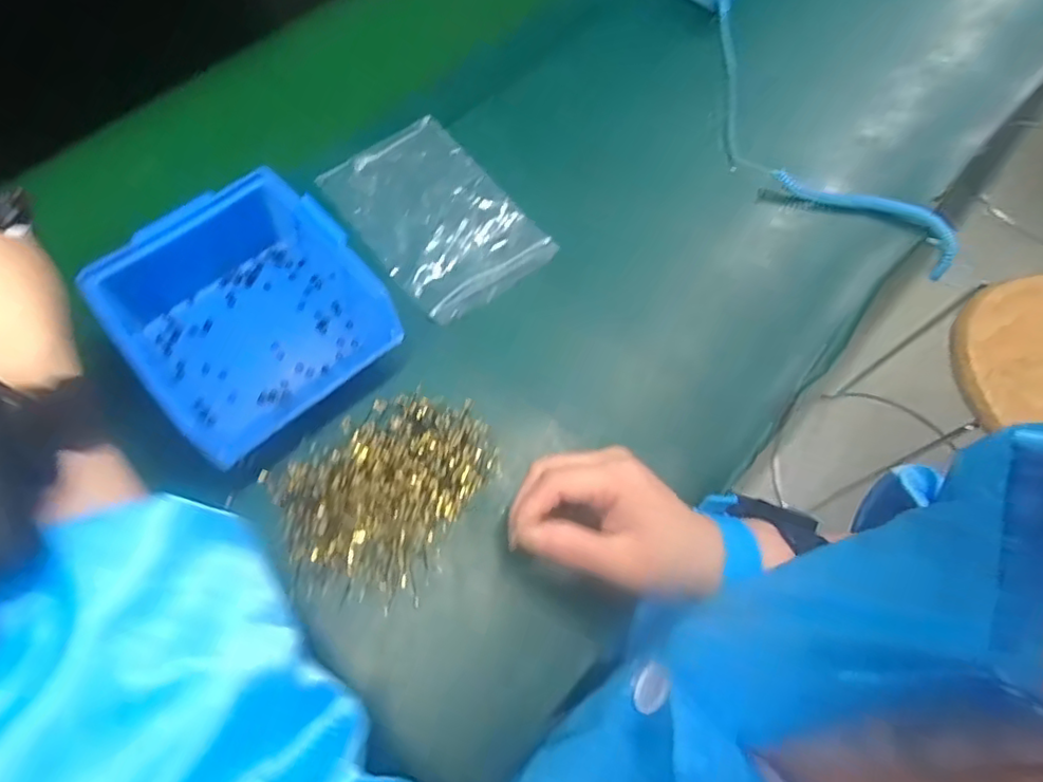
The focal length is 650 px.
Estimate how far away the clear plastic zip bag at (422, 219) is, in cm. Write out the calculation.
Edge pixels: (365, 150), (503, 292)
Actual span ≈ 13.7 cm
Span in the image = √((503 - 365)² + (292 - 150)²) = 198 px
Depth = focal length · actual span / span in the image = 650 · 13.7 / 198 = 45.0 cm
